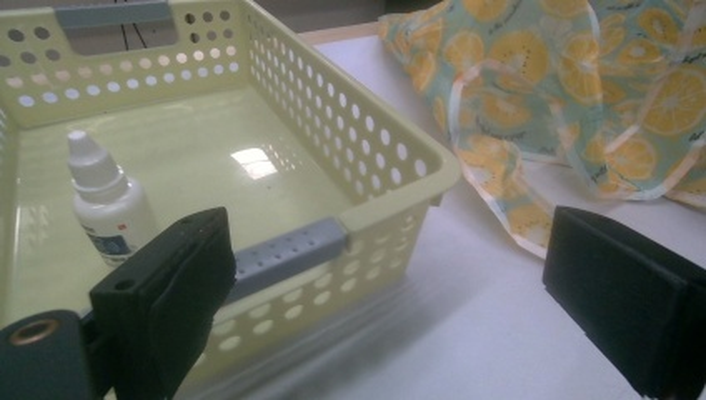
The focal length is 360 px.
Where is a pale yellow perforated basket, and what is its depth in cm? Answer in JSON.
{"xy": [400, 125], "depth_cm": 18.5}
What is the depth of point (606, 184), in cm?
25.3
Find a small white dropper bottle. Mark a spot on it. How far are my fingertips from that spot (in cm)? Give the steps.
Where the fingertips would meet: at (384, 224), depth ≈ 11.4 cm
Small white dropper bottle: at (104, 204), depth ≈ 16.4 cm
Forward = object depth - fingertip depth = 16.4 - 11.4 = 5.0 cm
Right of the fingertips ≈ -12.3 cm
Down from the fingertips ≈ -0.6 cm
Total distance = √(forward² + right² + down²) = √(5.0² + (-12.3)² + (-0.6)²) = 13.3 cm
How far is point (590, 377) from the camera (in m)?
0.180
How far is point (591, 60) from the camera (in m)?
0.226
